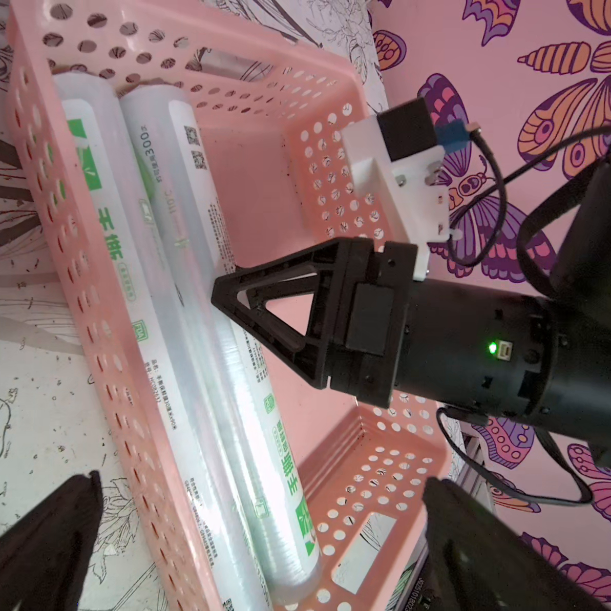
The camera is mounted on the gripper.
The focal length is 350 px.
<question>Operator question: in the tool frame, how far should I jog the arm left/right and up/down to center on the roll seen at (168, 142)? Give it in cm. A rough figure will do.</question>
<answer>left: 5 / up: 8</answer>
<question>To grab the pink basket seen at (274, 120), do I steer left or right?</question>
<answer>right</answer>
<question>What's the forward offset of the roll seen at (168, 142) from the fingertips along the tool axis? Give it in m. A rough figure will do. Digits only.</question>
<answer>0.15</answer>
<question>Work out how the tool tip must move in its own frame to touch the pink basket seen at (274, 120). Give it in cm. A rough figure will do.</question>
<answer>right: 1 / up: 8 / forward: 28</answer>
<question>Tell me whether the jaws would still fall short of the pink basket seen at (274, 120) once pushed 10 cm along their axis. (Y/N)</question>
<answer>Y</answer>
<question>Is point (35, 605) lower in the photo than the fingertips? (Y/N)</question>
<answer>Y</answer>
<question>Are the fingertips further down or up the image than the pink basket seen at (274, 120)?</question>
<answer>down</answer>
